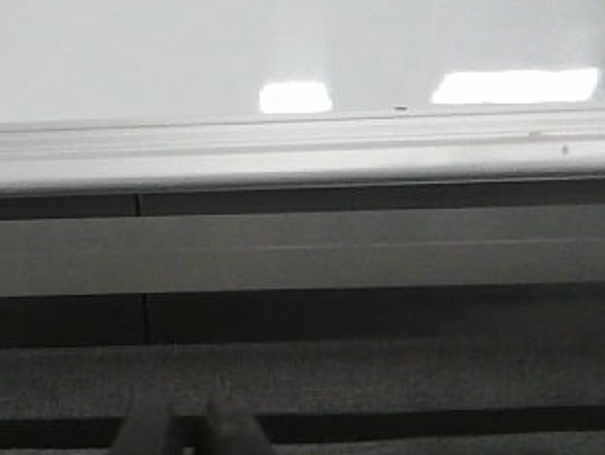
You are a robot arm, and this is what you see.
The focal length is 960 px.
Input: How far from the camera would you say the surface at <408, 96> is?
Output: 27.6 cm.
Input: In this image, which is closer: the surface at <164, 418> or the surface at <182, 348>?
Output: The surface at <164, 418>.
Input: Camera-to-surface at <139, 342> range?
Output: 35.8 cm.
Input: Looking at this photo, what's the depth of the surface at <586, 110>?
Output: 28.0 cm.
